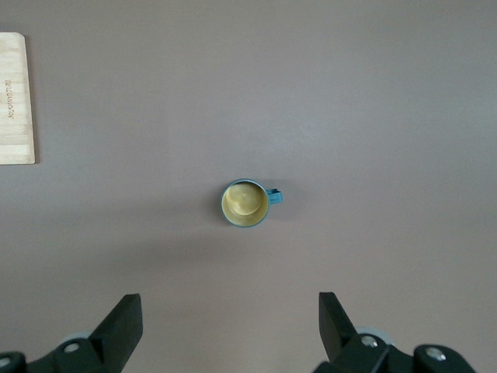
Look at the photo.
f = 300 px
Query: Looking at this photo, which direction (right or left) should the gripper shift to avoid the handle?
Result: Left
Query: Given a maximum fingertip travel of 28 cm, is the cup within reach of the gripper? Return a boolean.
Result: False
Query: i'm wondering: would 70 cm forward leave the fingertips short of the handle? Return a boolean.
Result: False
